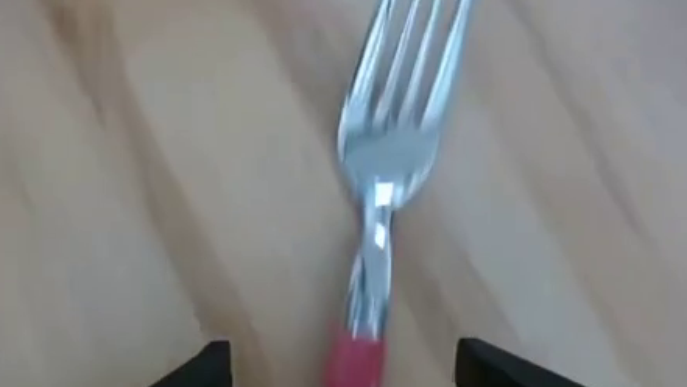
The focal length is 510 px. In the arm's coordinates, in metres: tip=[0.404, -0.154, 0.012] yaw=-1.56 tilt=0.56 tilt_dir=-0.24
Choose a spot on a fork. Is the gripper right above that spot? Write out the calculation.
Fork: pixel (368, 280)
Spot straight below the gripper: (332, 358)
Gap right in the image ≈ 0.009 m
Gap up in the image ≈ 0.019 m
Image right, in the arm's axes = (cos(yaw), sin(yaw)) = (cos(-1.56), sin(-1.56)) = (0.011, -1.000)
Image up, in the arm's axes = (-sin(yaw), cos(yaw)) = (1.000, 0.011)
Move = gap right × image right + gap up × image up = 0.009 × (0.011, -1.000) + 0.019 × (1.000, 0.011) = (0.019, -0.009) m
New position = tip + move = (0.404, -0.154) + (0.019, -0.009) = (0.423, -0.163) m
Distance to move = √(0.019² + (-0.009)²) = 0.021 m
Lined up (within 0.02 m)? 0.021 ≥ 0.02, so no
